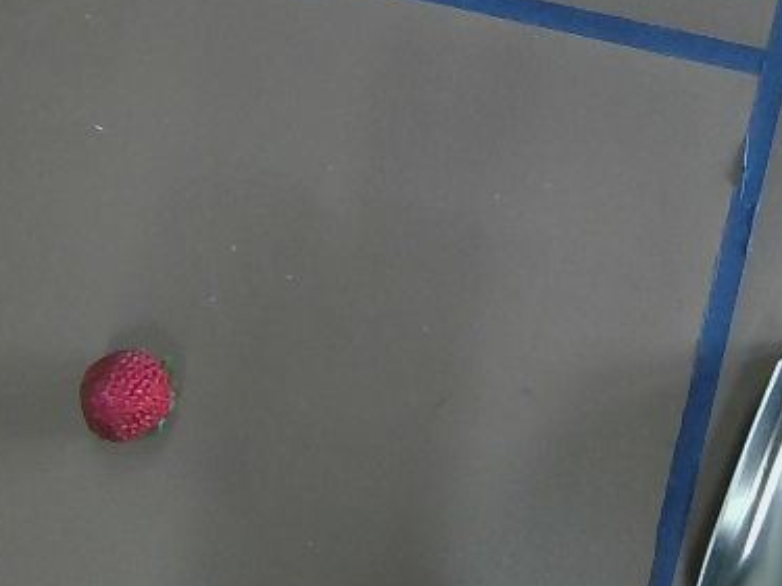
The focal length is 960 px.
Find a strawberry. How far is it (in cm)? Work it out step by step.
Location: (126, 395)
Edge pixels: (117, 351), (136, 437)
Span in the image = √((136 - 117)² + (437 - 351)²) = 88 px
Real span ≈ 3.1 cm
Distance = focal length · real span / span in the image = 960 · 3.1 / 88 = 33.8 cm
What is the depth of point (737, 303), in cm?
35.3
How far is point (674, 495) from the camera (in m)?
0.350
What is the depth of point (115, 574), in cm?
35.4
